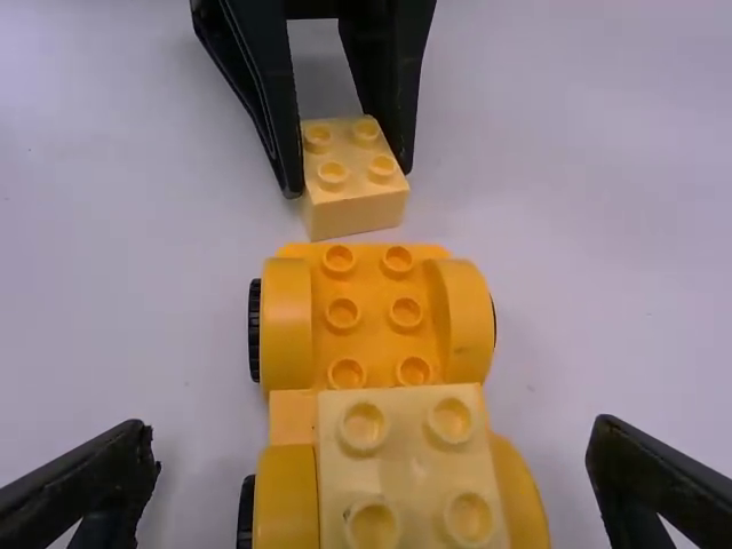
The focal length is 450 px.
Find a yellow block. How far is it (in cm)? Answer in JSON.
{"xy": [357, 188], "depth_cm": 13.9}
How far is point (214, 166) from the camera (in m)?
0.162
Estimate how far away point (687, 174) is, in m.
0.200
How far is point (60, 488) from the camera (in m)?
0.068
